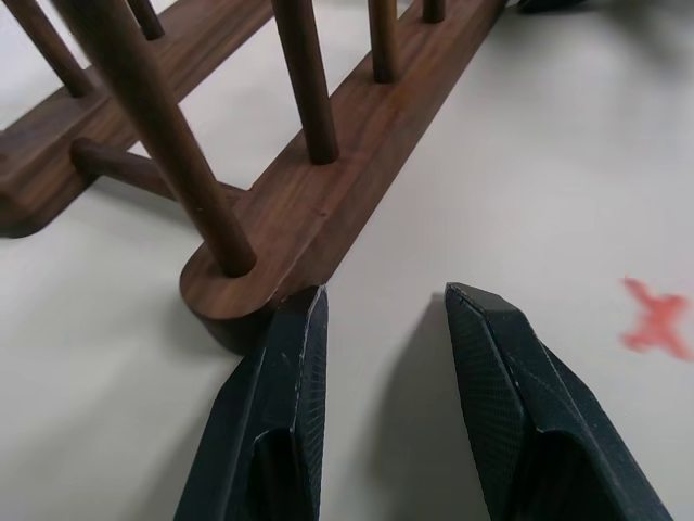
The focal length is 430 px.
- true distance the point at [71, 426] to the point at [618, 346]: 124 mm
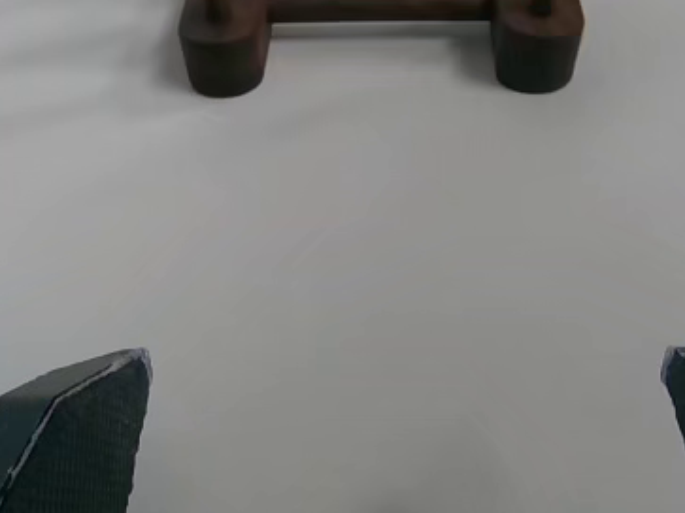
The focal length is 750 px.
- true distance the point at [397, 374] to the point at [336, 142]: 82 mm
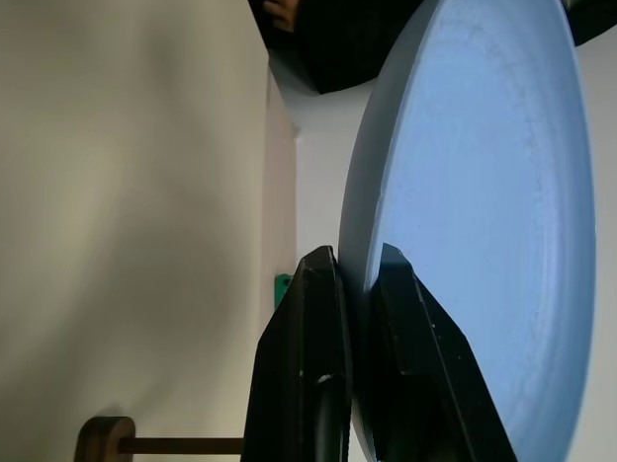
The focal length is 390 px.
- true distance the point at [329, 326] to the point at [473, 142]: 112 mm
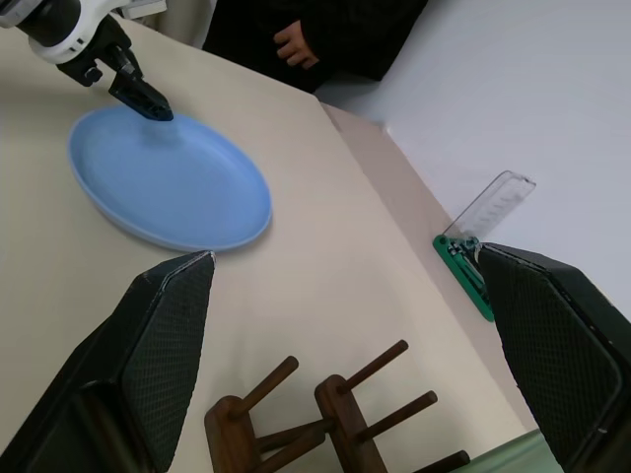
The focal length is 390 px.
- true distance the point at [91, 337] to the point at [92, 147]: 326 mm
